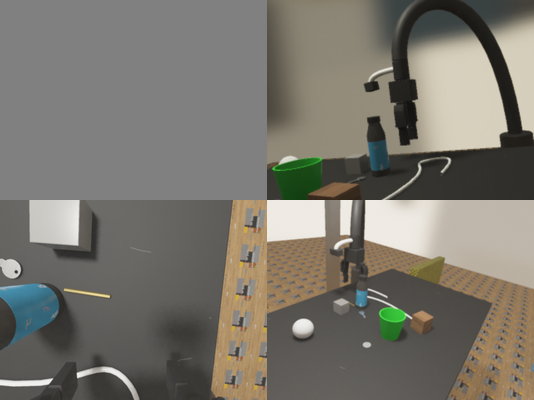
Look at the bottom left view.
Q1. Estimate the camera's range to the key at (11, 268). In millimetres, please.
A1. About 187 mm.

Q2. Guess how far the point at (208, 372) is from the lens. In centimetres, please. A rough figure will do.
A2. Approximately 20 cm.

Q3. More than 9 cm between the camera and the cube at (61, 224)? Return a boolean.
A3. true

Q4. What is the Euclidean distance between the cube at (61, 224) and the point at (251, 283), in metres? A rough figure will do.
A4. Just about 1.24 m.

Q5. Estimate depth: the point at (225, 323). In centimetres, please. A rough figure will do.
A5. About 115 cm from the camera.

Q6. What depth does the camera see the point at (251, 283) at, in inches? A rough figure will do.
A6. The depth is 44 in.

